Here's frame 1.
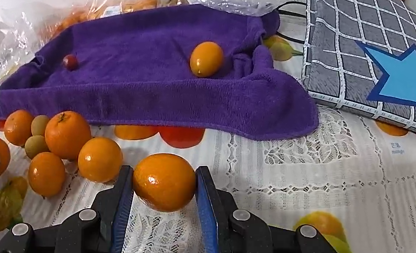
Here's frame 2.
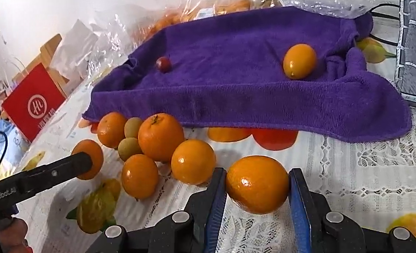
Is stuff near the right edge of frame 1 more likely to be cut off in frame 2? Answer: yes
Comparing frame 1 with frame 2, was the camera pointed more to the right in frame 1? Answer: yes
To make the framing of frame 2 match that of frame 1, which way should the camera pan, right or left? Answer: right
